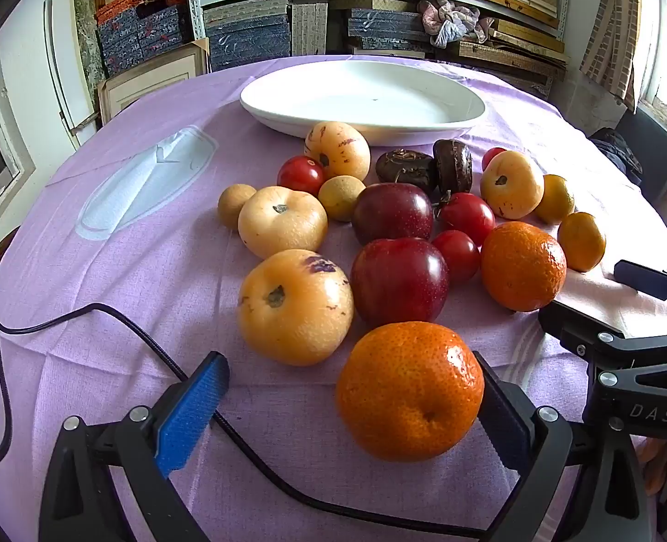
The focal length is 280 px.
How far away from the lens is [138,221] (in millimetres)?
176

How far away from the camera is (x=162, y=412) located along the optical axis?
6.4 centimetres

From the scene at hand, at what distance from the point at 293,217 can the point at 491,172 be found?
0.394 feet

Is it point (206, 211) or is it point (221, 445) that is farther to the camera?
point (206, 211)

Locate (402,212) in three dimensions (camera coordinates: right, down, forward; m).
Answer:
(0.029, -0.025, 0.117)

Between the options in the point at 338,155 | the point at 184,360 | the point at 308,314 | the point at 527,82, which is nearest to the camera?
the point at 308,314

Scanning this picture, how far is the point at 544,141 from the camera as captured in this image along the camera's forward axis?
10.20 inches

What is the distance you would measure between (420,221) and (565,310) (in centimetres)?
7.8

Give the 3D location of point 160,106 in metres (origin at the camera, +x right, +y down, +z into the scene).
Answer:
(-0.325, -0.305, 0.388)

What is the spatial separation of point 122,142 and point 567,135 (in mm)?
675

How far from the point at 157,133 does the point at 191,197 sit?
0.679ft

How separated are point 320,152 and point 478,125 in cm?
22.7

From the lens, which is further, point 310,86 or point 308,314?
point 310,86

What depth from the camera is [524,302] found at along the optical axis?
0.322 feet

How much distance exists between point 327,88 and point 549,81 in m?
1.64

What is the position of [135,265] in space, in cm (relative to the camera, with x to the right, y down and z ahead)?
(-12.7, -0.4, 14.9)

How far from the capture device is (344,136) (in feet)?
0.48

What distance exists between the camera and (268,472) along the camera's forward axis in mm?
82

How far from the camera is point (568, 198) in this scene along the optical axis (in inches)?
5.22

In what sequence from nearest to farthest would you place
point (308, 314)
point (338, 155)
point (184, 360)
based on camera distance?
point (308, 314), point (184, 360), point (338, 155)

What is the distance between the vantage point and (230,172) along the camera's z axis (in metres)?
0.20

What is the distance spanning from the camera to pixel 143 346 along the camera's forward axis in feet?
0.38
